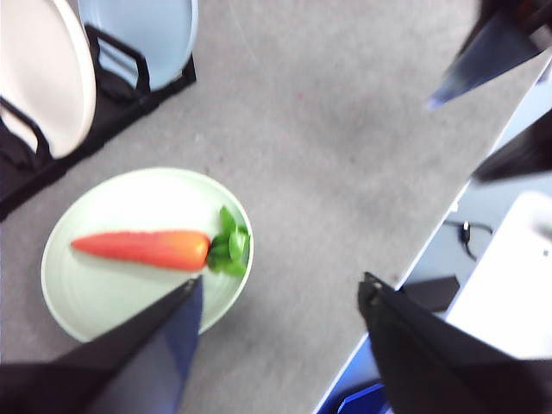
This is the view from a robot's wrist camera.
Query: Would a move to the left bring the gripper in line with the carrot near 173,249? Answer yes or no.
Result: yes
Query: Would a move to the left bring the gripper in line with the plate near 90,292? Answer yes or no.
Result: yes
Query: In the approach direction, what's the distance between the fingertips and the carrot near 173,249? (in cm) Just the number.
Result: 23.8
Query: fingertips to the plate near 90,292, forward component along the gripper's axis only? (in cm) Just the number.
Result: 21.8
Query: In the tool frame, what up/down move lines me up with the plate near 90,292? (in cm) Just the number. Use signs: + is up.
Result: -14.2
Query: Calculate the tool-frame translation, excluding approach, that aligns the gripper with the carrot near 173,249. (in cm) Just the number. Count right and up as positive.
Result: -10.9, -10.5
